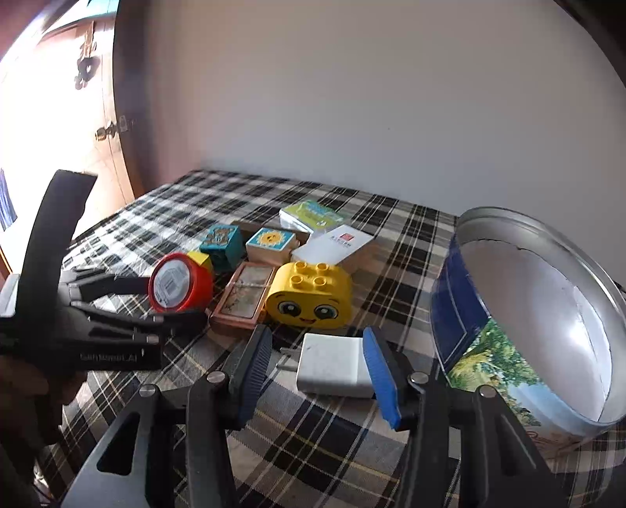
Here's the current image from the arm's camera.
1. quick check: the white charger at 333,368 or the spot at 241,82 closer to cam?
The white charger at 333,368.
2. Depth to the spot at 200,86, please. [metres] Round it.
0.41 metres or so.
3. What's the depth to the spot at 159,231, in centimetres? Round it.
Roughly 31 centimetres from the viewpoint.
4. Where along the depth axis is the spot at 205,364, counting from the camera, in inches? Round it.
The spot at 205,364 sits about 6 inches away.
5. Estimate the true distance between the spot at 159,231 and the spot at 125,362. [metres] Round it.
0.28 metres
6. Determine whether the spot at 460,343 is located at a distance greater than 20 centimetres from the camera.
no
